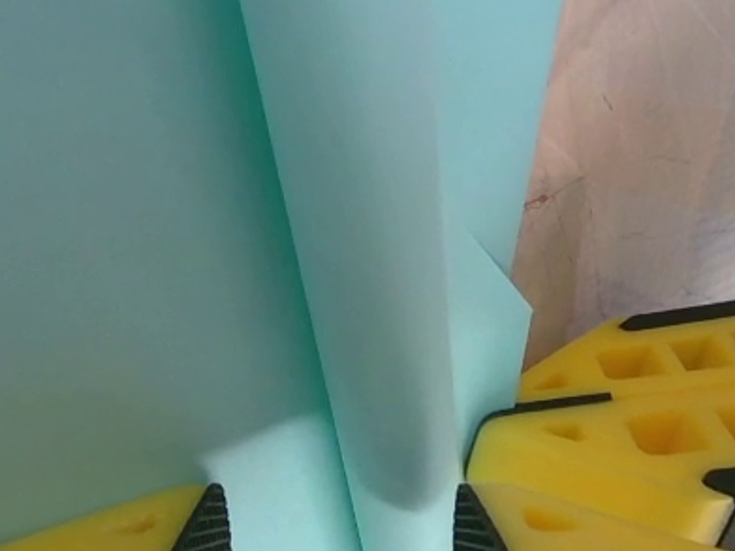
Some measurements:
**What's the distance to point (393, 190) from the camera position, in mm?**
87 mm.

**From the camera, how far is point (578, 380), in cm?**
13.2 cm.

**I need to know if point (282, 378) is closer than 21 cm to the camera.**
Yep.

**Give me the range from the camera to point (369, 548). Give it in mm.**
118 mm.

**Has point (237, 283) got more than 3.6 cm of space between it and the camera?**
Yep.

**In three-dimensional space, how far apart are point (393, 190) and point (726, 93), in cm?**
12.5 cm.

